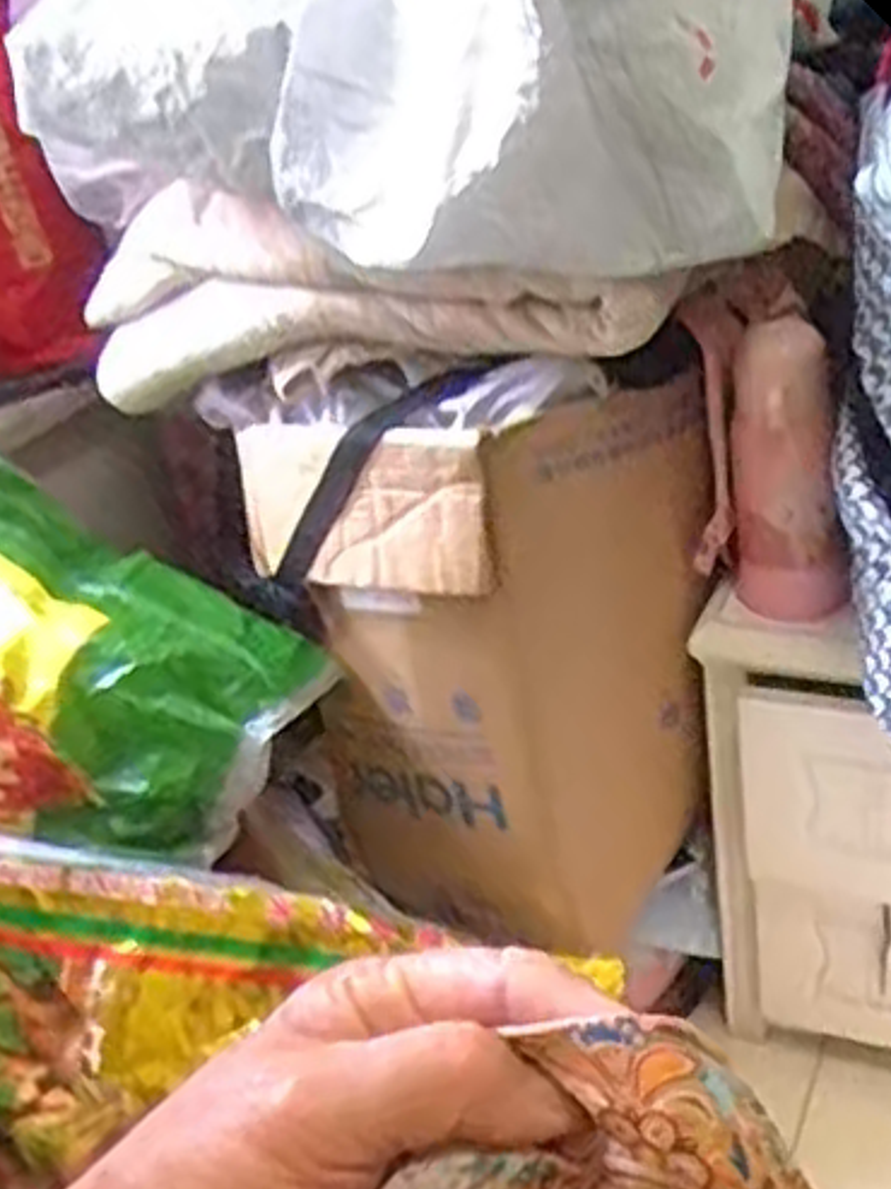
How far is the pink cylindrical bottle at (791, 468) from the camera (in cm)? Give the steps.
Edges: (769, 317), (795, 624)
True size ≈ 22.7 cm
Size in pixels = √((795 - 769)² + (624 - 317)²) = 308 px
Focal length ≈ 1370 px
Depth = focal length × true size / size in pixels = 1370 × 22.7 / 308 = 101.0 cm
